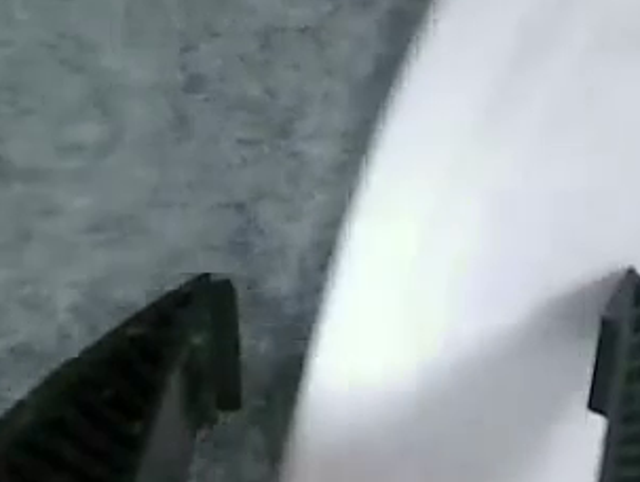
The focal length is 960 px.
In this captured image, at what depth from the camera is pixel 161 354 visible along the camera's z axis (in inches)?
4.47

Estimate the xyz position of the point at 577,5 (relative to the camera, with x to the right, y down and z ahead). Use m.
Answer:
(0.029, -0.026, 0.106)

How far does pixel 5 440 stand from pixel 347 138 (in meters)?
0.050

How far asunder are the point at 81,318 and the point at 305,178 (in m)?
0.035

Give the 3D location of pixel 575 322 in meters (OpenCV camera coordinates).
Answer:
(0.034, 0.011, 0.129)

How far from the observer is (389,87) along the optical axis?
0.362 feet

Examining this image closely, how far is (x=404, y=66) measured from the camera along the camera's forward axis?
0.109 metres

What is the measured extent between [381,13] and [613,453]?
51mm

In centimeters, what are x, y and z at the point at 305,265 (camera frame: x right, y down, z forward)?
(-0.2, 0.3, 12.1)

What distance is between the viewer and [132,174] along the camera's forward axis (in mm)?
114

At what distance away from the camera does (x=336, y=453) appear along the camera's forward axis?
133 millimetres

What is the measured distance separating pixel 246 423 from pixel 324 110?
0.048 metres

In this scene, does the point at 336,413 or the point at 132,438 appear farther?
the point at 336,413

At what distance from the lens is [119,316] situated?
0.406ft

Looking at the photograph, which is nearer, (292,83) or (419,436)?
(292,83)

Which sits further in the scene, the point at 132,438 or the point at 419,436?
the point at 419,436

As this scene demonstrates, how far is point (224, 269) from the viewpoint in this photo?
121 millimetres

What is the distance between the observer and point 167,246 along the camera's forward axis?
0.119 meters

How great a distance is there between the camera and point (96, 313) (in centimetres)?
12.4

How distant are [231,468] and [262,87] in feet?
0.190
